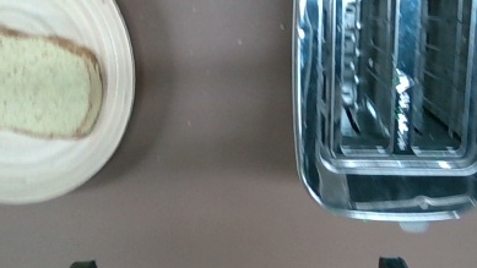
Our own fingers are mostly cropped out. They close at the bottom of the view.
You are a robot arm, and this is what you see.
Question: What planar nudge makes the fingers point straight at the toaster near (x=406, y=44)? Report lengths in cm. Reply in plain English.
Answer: Go 10.8 cm right and 7.5 cm up.

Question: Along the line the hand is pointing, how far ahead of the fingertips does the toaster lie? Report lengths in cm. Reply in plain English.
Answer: The toaster: 17.7 cm.

